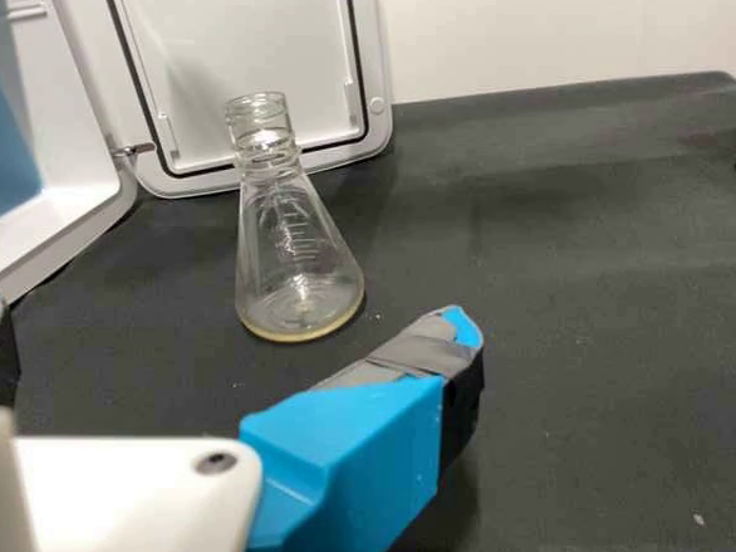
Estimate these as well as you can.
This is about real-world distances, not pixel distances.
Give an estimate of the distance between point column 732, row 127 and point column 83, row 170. 618 millimetres
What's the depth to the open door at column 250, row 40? 531 millimetres
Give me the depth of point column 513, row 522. 214 millimetres
